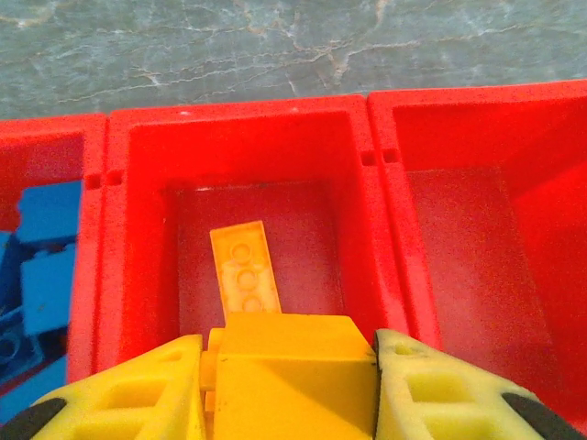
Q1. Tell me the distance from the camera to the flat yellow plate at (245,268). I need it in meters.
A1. 0.206 metres

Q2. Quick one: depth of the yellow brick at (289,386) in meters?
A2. 0.080 metres

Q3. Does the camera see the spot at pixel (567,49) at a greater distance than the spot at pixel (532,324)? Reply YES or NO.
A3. YES

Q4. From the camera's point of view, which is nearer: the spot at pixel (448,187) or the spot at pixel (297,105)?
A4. the spot at pixel (297,105)

